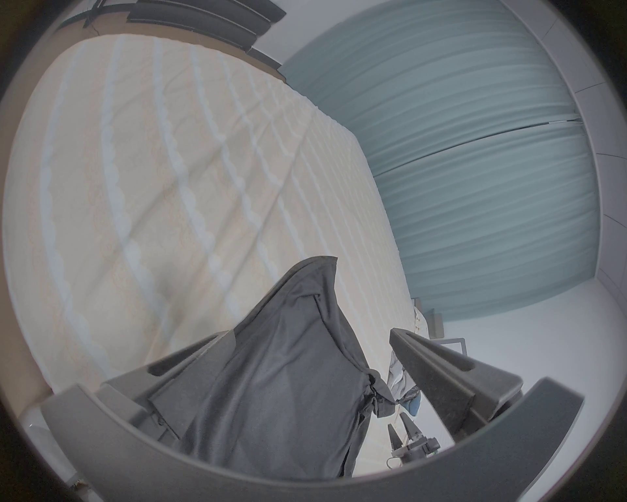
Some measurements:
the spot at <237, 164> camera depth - 22.0 cm
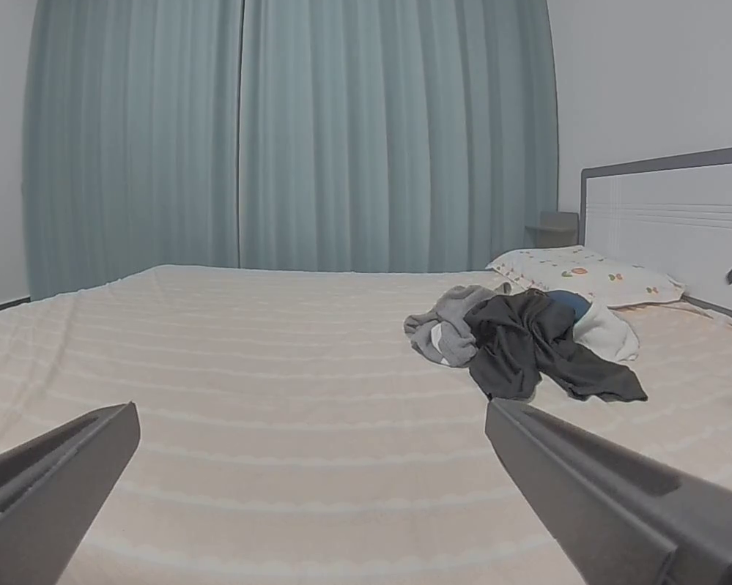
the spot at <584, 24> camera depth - 134.6 cm
